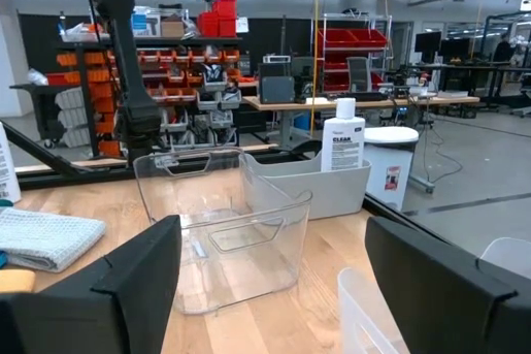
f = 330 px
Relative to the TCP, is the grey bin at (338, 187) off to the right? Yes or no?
yes
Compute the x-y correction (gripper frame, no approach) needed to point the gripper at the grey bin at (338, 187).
right: 135 mm / down: 153 mm
